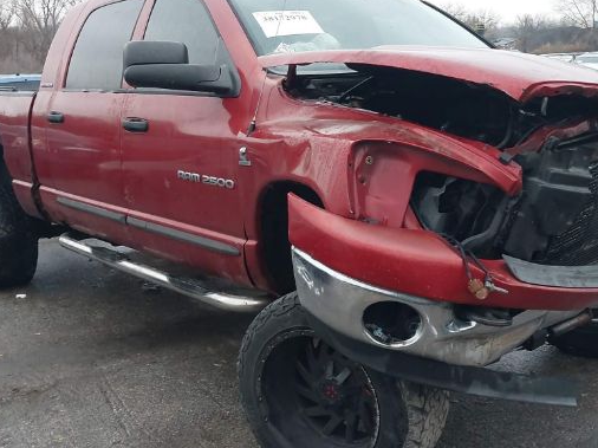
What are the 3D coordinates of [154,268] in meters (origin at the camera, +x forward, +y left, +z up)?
(4.10, 0.77, -0.24)

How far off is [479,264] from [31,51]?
6324 cm

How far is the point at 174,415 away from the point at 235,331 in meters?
1.21

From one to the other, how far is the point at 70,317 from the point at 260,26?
2.68 m

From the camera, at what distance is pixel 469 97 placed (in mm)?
2731

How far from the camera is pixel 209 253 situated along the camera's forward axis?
358 cm

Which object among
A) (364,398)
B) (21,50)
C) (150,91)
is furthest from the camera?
(21,50)

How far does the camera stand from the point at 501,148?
2.45 metres

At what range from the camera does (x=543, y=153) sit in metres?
2.40

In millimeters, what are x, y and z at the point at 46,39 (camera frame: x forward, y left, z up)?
(59413, 19182, 14045)

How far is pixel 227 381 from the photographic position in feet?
13.3

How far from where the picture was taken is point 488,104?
2698mm

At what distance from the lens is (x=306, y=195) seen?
3.01 metres

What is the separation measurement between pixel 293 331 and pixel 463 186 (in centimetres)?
84

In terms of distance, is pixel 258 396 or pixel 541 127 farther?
pixel 258 396

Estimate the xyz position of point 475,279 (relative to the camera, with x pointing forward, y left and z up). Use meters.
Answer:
(2.33, -0.55, -0.17)

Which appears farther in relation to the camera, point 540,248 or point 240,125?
point 240,125

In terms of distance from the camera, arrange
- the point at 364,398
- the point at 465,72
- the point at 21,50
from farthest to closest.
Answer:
the point at 21,50, the point at 364,398, the point at 465,72

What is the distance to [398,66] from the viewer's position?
8.01 feet

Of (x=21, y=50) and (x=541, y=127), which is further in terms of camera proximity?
(x=21, y=50)

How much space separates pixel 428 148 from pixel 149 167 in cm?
188

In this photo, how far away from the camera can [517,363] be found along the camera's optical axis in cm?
412

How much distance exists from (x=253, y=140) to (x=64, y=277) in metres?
3.71
